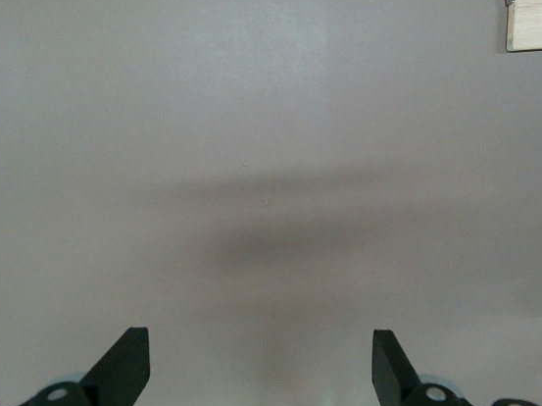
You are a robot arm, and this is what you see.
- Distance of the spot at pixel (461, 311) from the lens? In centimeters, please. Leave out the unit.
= 62.4
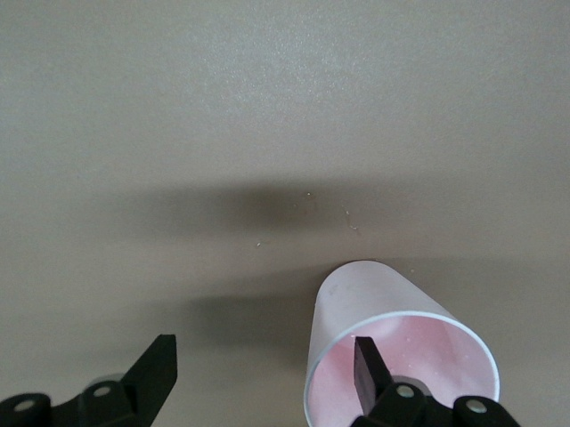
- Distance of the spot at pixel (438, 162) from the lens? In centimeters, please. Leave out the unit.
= 19.3
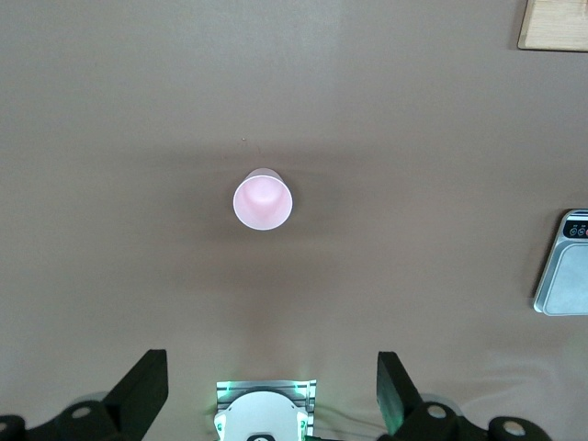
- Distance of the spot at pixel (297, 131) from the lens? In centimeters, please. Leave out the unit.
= 51.4
